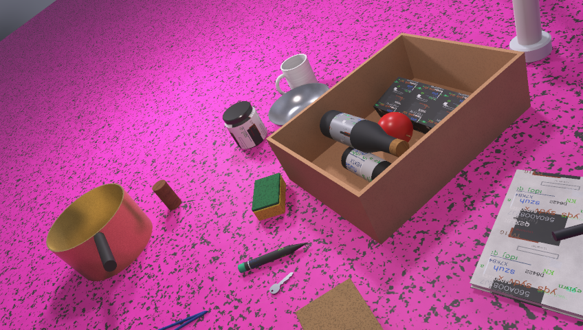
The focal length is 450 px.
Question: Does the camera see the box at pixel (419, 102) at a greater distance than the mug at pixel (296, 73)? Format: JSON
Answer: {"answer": false}

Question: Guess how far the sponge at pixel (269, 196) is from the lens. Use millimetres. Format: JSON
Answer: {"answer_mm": 912}

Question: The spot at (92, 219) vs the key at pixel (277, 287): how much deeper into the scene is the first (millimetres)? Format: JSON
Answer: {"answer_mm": 341}

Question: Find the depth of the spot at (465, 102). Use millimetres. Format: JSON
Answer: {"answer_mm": 743}

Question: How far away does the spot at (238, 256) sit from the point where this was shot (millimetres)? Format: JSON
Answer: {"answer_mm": 875}

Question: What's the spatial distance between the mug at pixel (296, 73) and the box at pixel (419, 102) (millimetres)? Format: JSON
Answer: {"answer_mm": 377}

